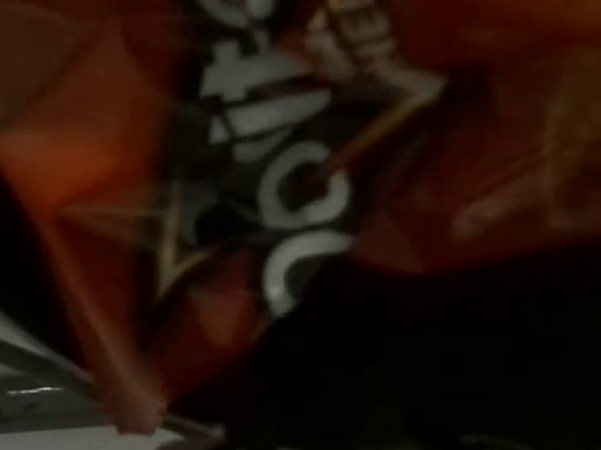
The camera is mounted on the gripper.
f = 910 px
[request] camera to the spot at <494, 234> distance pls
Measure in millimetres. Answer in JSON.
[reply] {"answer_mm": 164}
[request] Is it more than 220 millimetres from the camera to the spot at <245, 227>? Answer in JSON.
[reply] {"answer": false}
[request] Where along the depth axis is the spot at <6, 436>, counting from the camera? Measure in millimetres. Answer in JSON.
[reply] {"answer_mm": 338}
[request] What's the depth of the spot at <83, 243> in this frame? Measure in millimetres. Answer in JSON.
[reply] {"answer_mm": 141}
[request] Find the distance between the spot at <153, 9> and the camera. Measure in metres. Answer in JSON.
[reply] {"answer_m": 0.125}
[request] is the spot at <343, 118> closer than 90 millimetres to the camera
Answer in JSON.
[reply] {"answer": false}
